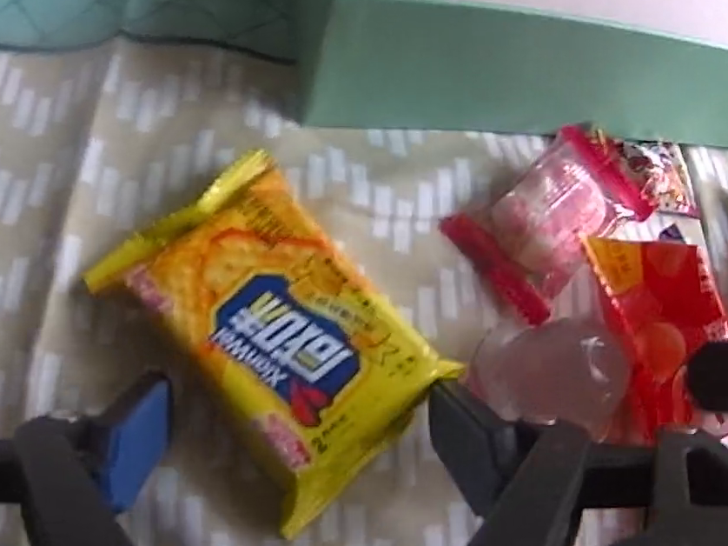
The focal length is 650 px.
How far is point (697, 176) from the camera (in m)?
0.237
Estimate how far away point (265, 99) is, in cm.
21.5
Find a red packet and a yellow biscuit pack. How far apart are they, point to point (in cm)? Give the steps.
Red packet: at (660, 296), depth ≈ 16.7 cm
Yellow biscuit pack: at (322, 374), depth ≈ 15.4 cm
Gap in the image plane ≈ 10.1 cm
Depth gap = 16.7 − 15.4 = 1.3 cm
Straight-line distance = √(gap in the image plane² + depth gap²) = √(10.1² + 1.3²) = 10.2 cm
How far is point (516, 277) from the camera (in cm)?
19.3
